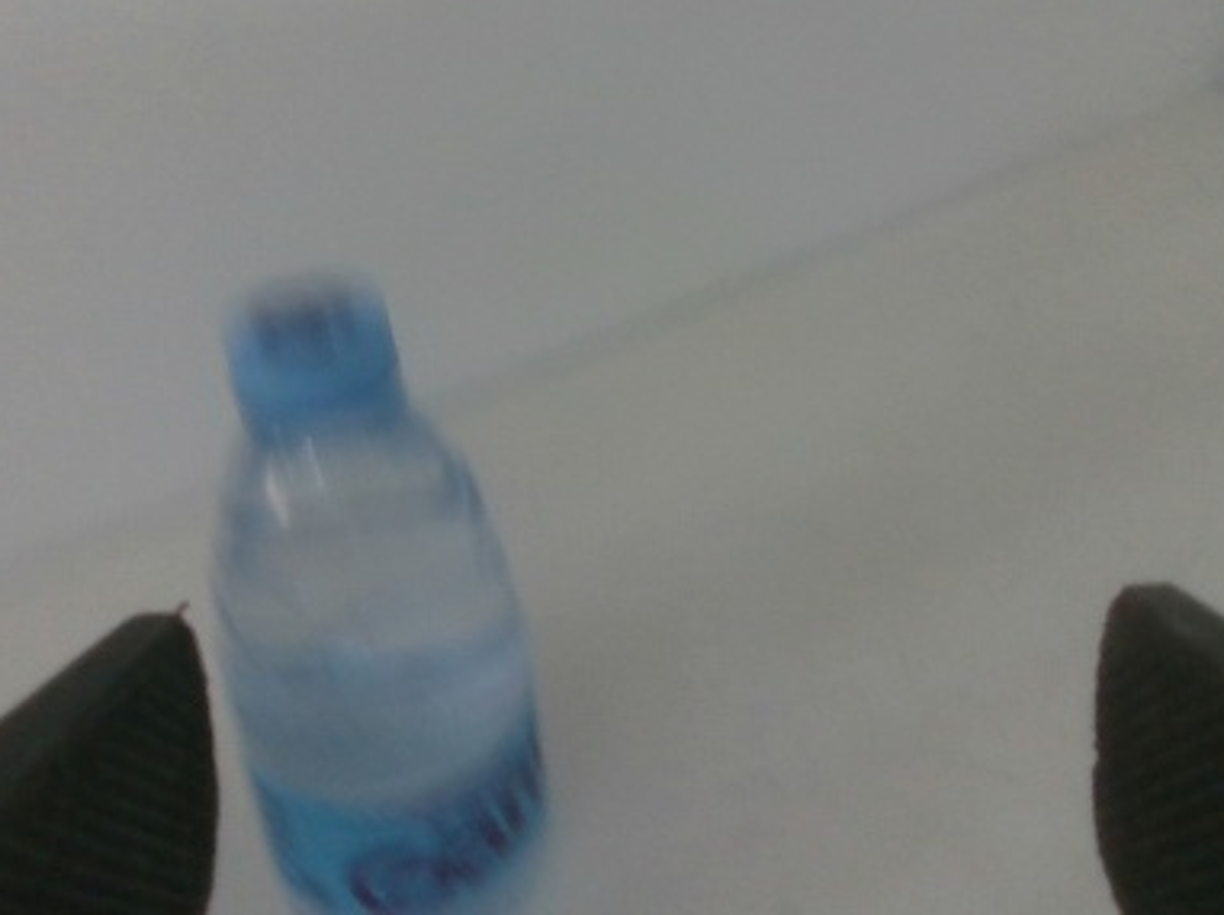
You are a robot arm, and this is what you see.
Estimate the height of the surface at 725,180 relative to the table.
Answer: 4.7 cm
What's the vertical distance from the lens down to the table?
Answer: 30.2 cm
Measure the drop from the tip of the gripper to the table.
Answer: 21.5 cm
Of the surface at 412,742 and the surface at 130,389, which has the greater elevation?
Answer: the surface at 412,742
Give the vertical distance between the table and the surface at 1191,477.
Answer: 0.0 cm
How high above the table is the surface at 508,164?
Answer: 8.8 cm
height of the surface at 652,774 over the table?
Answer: 0.0 cm
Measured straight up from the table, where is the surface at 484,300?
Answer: 3.7 cm
